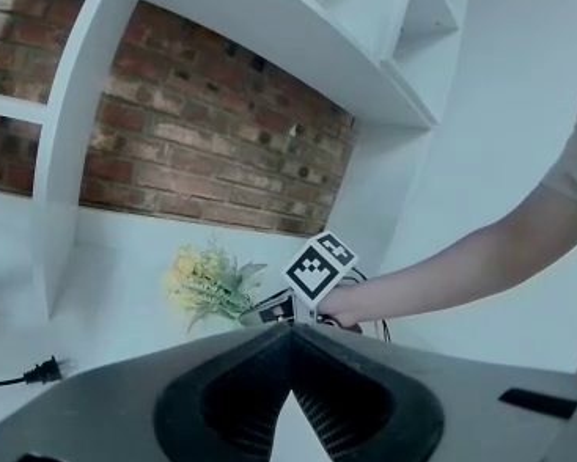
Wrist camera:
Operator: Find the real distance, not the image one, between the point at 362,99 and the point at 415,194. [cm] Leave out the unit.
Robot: 29
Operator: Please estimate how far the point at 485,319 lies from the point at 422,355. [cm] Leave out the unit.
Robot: 62
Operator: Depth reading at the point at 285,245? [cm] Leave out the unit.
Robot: 72
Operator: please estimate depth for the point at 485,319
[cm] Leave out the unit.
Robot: 48
